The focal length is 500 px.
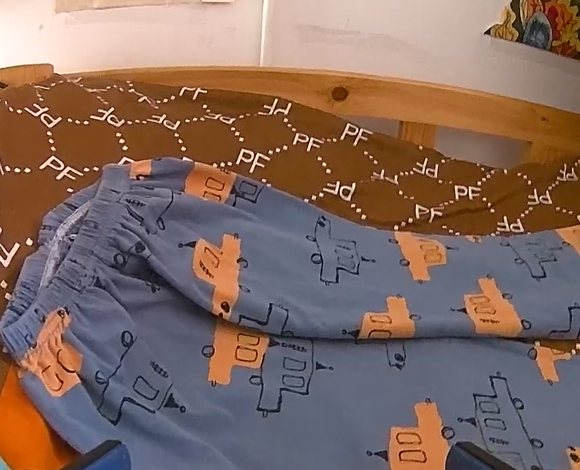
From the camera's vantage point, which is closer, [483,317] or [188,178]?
[483,317]

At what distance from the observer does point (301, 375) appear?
0.338 meters

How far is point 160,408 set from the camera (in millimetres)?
275

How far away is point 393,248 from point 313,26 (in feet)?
1.201

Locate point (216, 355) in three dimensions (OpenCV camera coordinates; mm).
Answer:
(-52, 83, 336)

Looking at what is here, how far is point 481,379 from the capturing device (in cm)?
34.4

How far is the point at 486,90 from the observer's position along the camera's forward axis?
686 millimetres

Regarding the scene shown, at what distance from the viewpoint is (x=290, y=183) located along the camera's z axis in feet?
1.777

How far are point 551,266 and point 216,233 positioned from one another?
319 millimetres

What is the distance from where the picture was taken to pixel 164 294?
0.337 meters

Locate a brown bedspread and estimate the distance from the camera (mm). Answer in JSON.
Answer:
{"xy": [216, 143], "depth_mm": 538}

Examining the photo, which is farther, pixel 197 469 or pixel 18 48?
pixel 18 48

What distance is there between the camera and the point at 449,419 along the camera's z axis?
30.6 centimetres

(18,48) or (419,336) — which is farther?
(18,48)

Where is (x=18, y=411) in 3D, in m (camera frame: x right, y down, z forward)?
(-0.143, 0.086, 0.218)

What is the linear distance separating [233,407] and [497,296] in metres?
0.252

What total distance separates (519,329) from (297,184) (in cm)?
27.9

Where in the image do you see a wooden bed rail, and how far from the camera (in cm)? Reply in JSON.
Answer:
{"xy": [415, 96], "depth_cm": 62.9}

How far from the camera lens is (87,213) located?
0.343 metres
